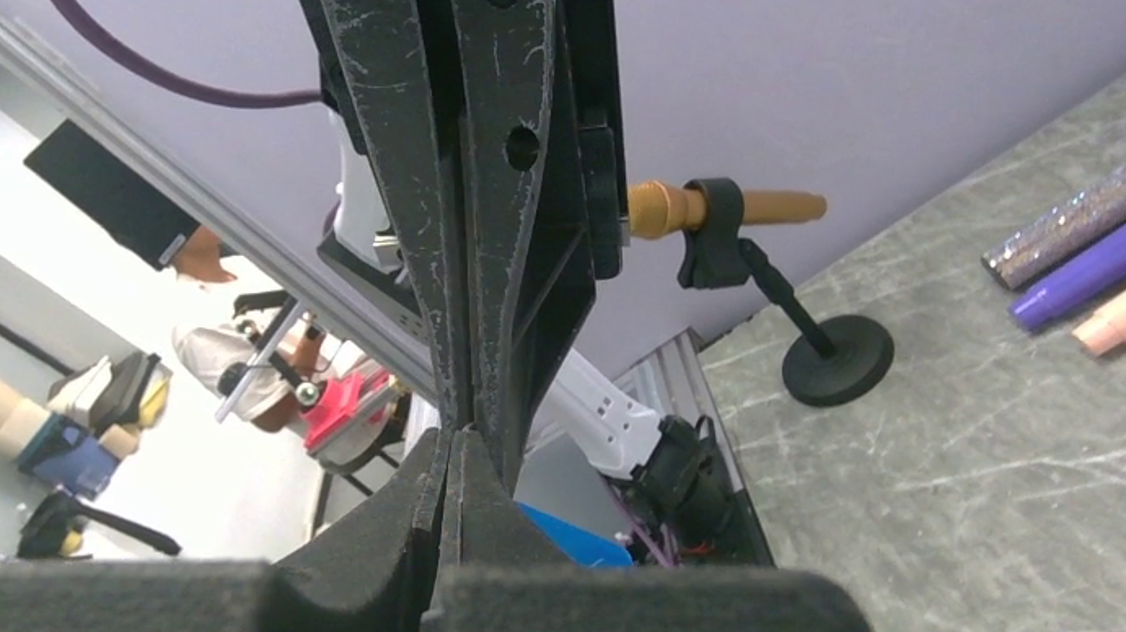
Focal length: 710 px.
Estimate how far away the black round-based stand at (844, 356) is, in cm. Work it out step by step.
True span ≈ 10.8 cm
Opposite edges: (791, 392), (886, 329)
Apparent span = sqrt((886 - 791)^2 + (392 - 329)^2) = 114 px
Distance = focal length * true span / apparent span = 710 * 10.8 / 114 = 67.3 cm
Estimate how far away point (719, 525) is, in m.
0.680
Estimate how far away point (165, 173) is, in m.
0.777
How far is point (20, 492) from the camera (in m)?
2.587
